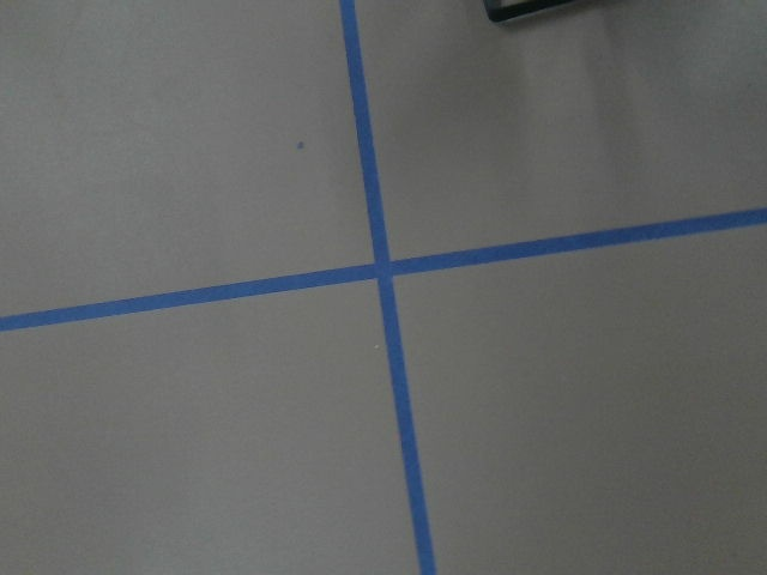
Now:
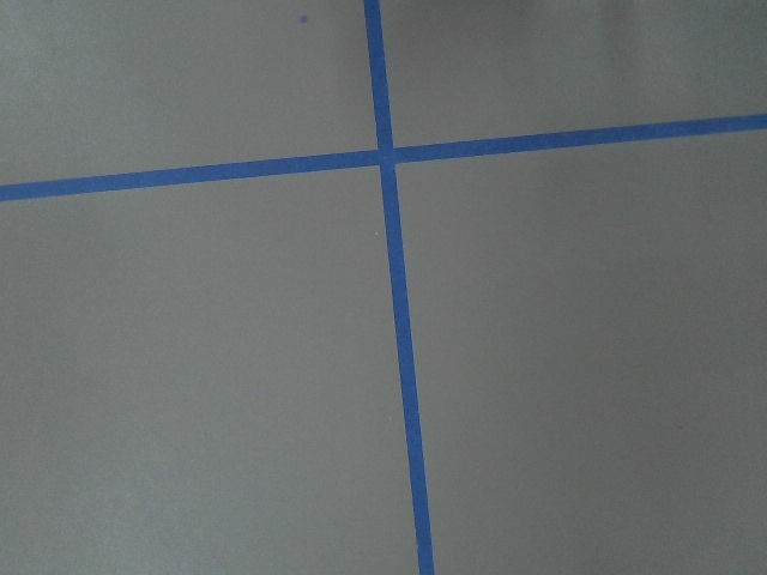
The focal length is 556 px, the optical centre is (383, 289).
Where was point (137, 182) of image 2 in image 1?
[152, 305]
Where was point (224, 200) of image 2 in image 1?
[230, 318]
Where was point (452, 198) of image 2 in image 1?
[451, 308]
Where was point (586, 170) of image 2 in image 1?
[591, 274]
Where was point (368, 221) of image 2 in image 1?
[367, 334]
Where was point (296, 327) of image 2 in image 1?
[298, 443]
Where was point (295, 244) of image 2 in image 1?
[296, 359]
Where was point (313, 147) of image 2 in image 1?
[312, 264]
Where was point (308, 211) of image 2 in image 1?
[308, 326]
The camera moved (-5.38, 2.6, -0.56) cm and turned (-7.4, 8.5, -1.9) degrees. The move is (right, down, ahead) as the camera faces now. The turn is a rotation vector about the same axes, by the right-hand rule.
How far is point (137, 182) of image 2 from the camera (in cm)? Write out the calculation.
Match in image 1: (152, 305)
Lens distortion: small
With the camera's turn undone = (152, 305) rotated by (7.4, -8.5, 1.9) degrees = (47, 222)
Disparity in x = 47 − 137 = -90 px
Pixels from centre = 47 − 383 = -336 px
Depth = (focal length × move right − pixels from centre × move ahead) / disparity = (556 × (-5.38) − (-336) × (-0.56)) / (-90) = (-2991.28 − 188.16) / (-90) = -3179.44 / (-90) = 35.3 cm
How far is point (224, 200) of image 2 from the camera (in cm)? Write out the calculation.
Match in image 1: (230, 318)
Lens distortion: small
With the camera's turn undone = (230, 318) rotated by (7.4, -8.5, 1.9) degrees = (137, 239)
Disparity in x = 137 − 224 = -87 px
Pixels from centre = 137 − 383 = -246 px
Depth = (focal length × move right − pixels from centre × move ahead) / disparity = (556 × (-5.38) − (-246) × (-0.56)) / (-87) = (-2991.28 − 137.76) / (-87) = -3129.04 / (-87) = 36.0 cm
